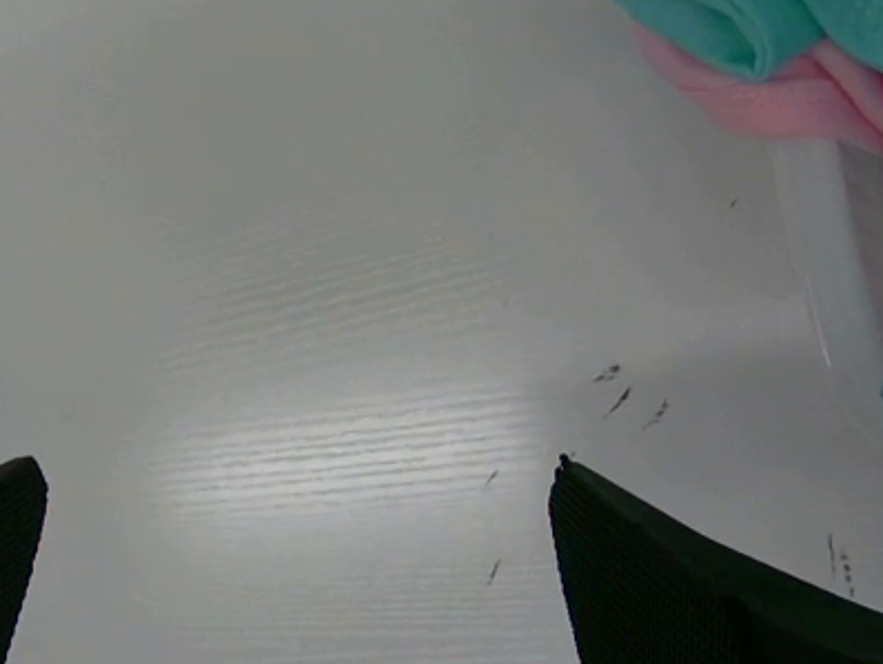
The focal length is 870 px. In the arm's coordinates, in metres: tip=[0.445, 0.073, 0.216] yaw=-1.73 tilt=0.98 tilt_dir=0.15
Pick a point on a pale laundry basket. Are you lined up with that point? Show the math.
Pale laundry basket: pixel (864, 214)
Going straight down, the gripper lands at: (536, 439)
Error right in the image ≈ 0.098 m
Error up in the image ≈ 0.059 m
Image right, in the arm's axes = (cos(yaw), sin(yaw)) = (cos(-1.73), sin(-1.73)) = (-0.159, -0.987)
Image up, in the arm's axes = (-sin(yaw), cos(yaw)) = (0.987, -0.159)
Move = error right × image right + error up × image up = 0.098 × (-0.159, -0.987) + 0.059 × (0.987, -0.159) = (0.043, -0.106) m
Goal = tip + move = (0.445, 0.073) + (0.043, -0.106) = (0.488, -0.033) m
Length of the move = √(0.043² + (-0.106)²) = 0.114 m
Lined up (within 0.02 m)? 0.114 ≥ 0.02, so no
